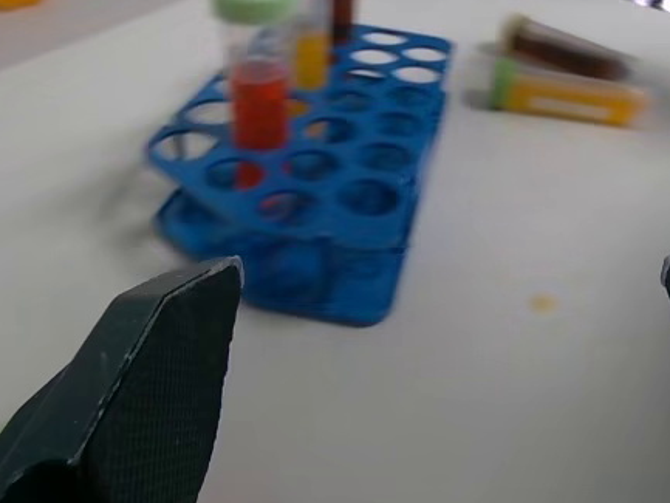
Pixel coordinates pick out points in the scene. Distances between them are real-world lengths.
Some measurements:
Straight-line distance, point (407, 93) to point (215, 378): 295 mm.
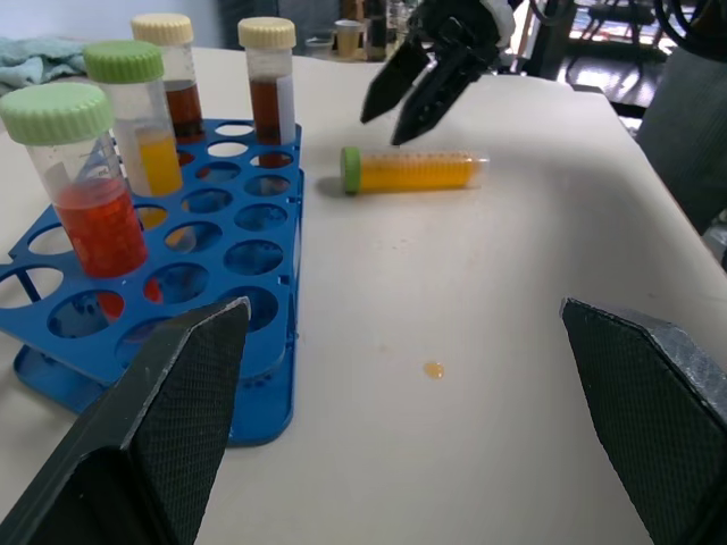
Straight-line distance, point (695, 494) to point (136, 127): 251 mm.
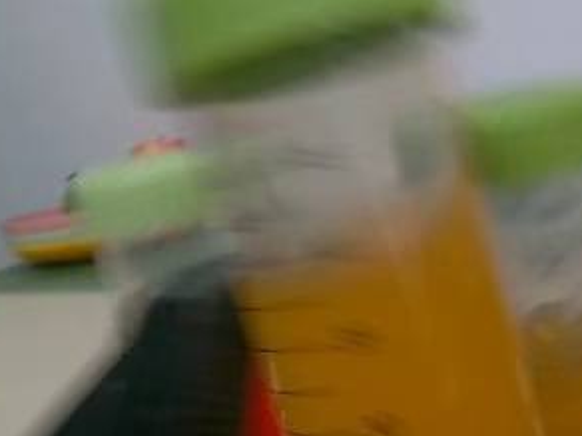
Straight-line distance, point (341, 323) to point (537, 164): 54 mm.
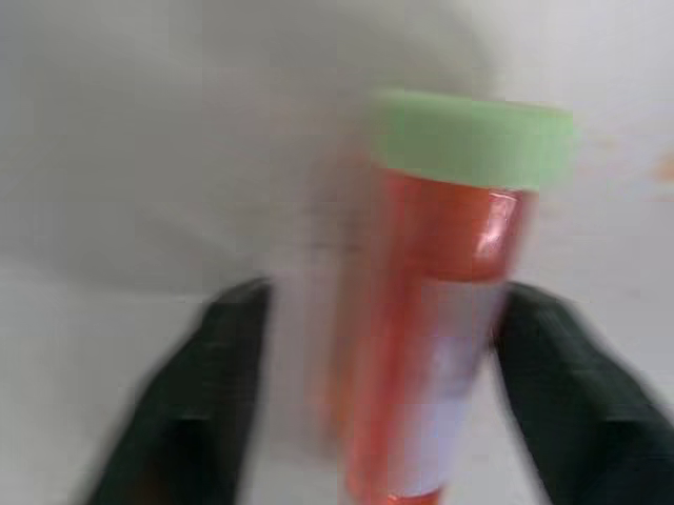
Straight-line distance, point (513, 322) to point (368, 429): 42 mm.
